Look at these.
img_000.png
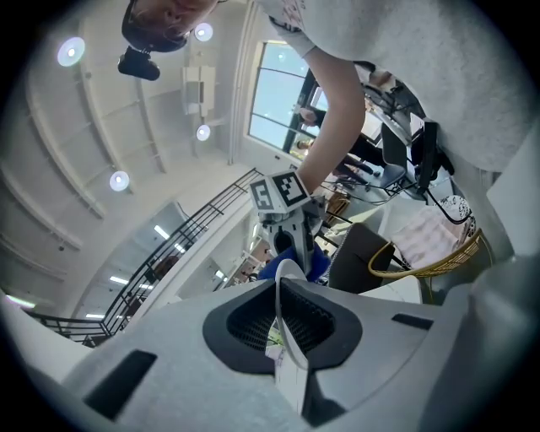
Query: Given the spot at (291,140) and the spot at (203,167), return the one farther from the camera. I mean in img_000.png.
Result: The spot at (203,167) is further.
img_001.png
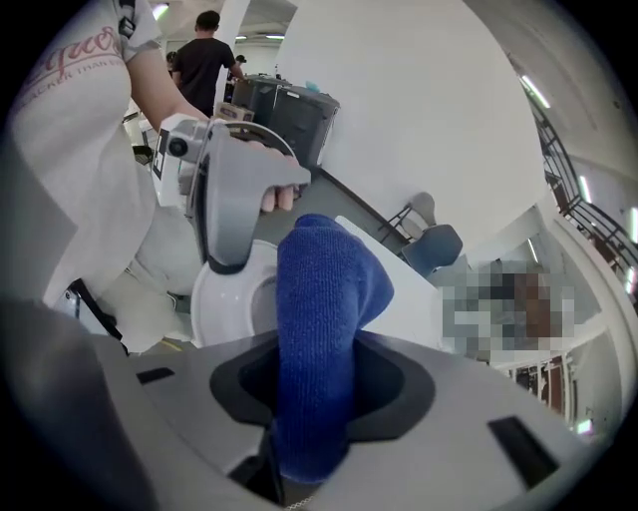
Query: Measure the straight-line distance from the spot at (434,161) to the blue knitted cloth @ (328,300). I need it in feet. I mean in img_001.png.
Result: I'd say 6.7 ft.
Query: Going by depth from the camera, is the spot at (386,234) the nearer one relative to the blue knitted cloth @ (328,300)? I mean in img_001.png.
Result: nope
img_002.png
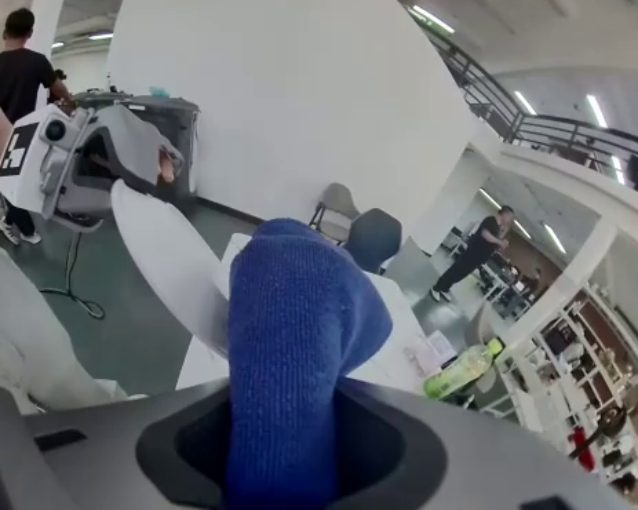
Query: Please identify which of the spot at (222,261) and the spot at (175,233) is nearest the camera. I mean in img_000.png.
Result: Going with the spot at (175,233).
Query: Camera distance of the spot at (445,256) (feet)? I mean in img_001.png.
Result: 4.1 ft, roughly.
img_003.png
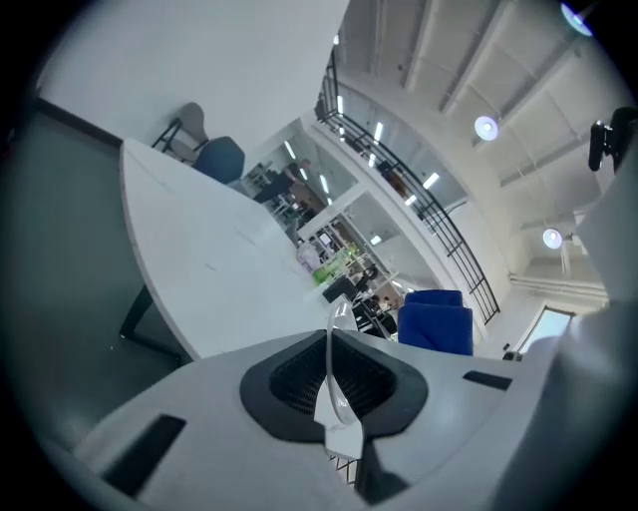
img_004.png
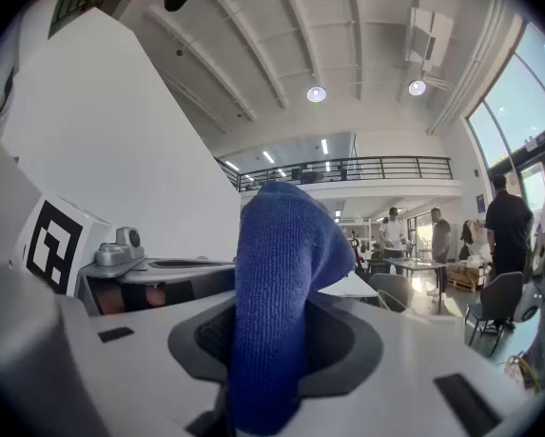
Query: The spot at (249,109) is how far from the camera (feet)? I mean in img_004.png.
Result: Somewhere near 16.7 ft.
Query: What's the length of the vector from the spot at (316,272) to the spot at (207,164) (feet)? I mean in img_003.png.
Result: Straight line: 4.4 ft.
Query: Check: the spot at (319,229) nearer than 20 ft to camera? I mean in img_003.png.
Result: yep
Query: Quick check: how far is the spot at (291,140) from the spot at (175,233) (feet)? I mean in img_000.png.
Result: 16.0 ft or so.
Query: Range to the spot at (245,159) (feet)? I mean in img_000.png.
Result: It's 17.9 ft away.
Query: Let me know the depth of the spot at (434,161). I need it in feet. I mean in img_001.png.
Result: I'd say 4.3 ft.
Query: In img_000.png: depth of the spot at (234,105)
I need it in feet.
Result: The camera is 11.4 ft from the spot at (234,105).
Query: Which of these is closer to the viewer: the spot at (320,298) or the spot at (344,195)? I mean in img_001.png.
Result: Pretty sure it's the spot at (320,298).
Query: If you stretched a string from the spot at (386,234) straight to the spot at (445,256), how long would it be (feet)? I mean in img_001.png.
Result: Close to 3.0 ft.
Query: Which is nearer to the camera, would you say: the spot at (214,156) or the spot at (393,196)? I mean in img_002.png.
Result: I'd say the spot at (214,156).
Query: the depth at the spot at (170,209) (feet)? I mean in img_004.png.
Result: The spot at (170,209) sits about 5.4 ft away.
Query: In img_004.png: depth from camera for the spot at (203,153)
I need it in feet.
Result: Maybe 7.1 ft.
